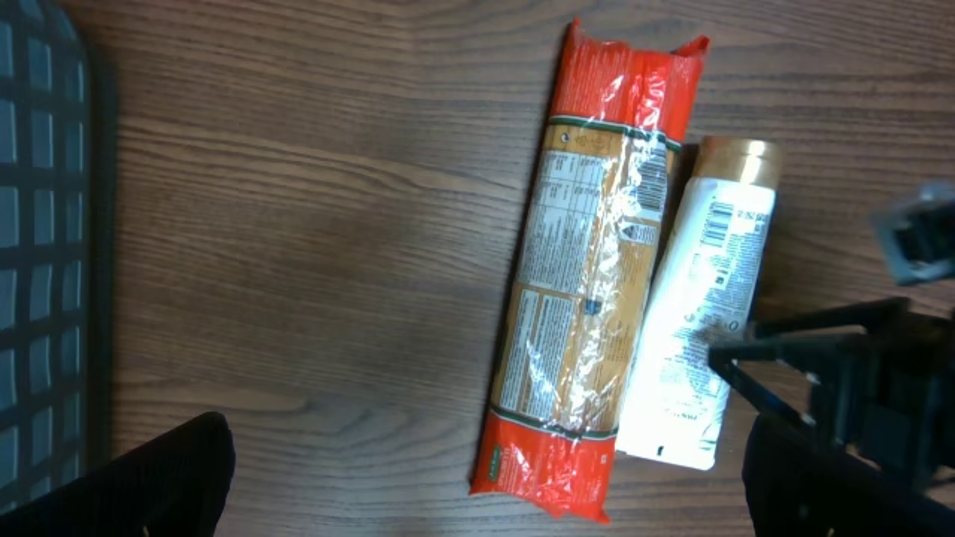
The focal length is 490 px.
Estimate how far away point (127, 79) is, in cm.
29.7
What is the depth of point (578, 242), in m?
0.28
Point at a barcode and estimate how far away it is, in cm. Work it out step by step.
Pixel: (721, 209)
Opposite edges: (711, 246), (723, 202)
Size in the image = sqrt((723 - 711)**2 + (246 - 202)**2) = 46 px
True size ~ 2.6 cm
Depth = focal length * true size / size in the image = 490 * 2.6 / 46 = 27.7 cm
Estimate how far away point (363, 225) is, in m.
0.31
